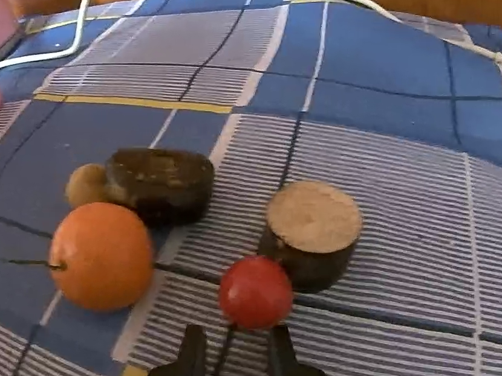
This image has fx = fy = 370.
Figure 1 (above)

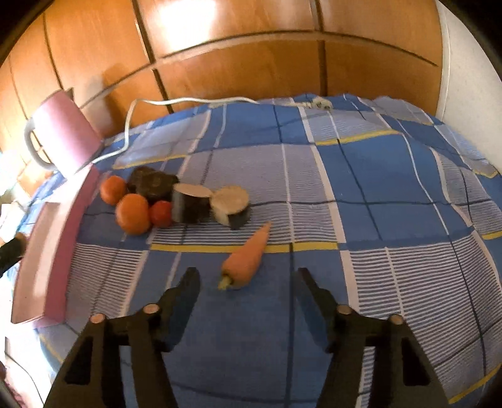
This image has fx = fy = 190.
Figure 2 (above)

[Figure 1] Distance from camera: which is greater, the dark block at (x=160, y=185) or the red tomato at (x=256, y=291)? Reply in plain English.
Seen from the camera, of the dark block at (x=160, y=185) and the red tomato at (x=256, y=291) the further one is the dark block.
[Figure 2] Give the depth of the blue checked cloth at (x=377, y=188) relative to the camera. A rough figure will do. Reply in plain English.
The photo places the blue checked cloth at (x=377, y=188) at a depth of 6 inches.
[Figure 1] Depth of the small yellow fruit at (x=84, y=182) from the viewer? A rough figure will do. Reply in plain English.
The small yellow fruit at (x=84, y=182) lies at roughly 6 inches from the camera.
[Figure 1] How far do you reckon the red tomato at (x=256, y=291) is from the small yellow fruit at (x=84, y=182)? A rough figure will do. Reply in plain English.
The actual distance between the red tomato at (x=256, y=291) and the small yellow fruit at (x=84, y=182) is close to 4 inches.
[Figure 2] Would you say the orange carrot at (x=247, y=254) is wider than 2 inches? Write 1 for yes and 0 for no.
0
